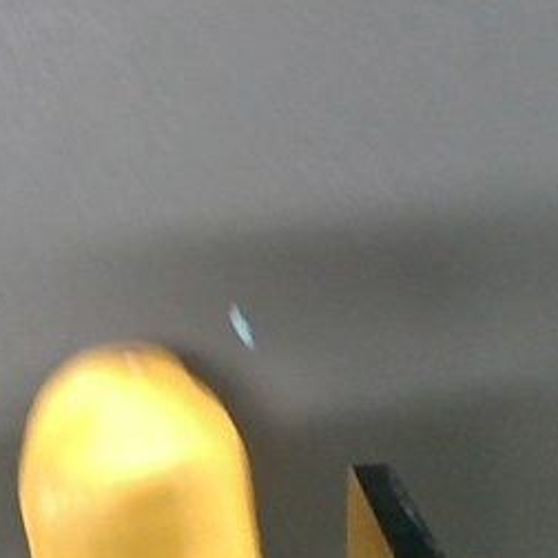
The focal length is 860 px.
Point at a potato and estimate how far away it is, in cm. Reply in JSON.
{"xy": [142, 536], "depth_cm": 19.6}
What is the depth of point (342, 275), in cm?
23.2
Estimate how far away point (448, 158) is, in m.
0.229
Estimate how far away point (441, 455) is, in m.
0.235
